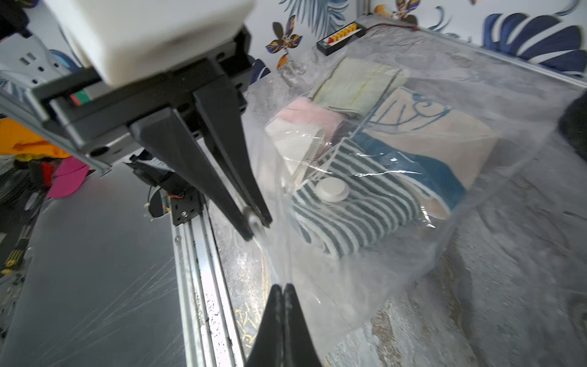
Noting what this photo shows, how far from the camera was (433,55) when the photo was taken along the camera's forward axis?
20.53 inches

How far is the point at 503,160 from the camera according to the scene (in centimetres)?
34.2

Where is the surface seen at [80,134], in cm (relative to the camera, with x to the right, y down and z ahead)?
(-7.7, -1.6, 7.7)

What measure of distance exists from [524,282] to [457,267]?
0.228 ft

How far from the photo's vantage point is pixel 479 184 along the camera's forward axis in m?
0.334

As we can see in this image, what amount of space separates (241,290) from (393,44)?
70.8 cm

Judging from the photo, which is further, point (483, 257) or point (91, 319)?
point (91, 319)

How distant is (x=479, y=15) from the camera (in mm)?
478

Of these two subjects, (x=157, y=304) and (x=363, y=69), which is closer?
(x=157, y=304)

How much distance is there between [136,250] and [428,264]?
22.25 inches

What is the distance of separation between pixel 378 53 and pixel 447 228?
1.610 feet

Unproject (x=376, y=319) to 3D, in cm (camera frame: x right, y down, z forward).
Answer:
(12.6, 17.9, 28.4)

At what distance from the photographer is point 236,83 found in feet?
0.405

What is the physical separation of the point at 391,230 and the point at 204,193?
1.021ft

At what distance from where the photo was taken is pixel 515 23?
43.1cm

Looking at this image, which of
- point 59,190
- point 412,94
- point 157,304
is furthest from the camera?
point 59,190

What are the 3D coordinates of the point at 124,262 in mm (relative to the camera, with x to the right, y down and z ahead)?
(-352, 168, 450)

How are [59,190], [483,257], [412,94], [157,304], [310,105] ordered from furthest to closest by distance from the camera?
[59,190]
[310,105]
[412,94]
[157,304]
[483,257]

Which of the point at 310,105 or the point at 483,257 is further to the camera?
the point at 310,105

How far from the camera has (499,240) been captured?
0.953 ft

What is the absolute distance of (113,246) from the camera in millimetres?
481

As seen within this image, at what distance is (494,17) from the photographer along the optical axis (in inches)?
17.94

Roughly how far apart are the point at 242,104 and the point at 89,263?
58.5cm
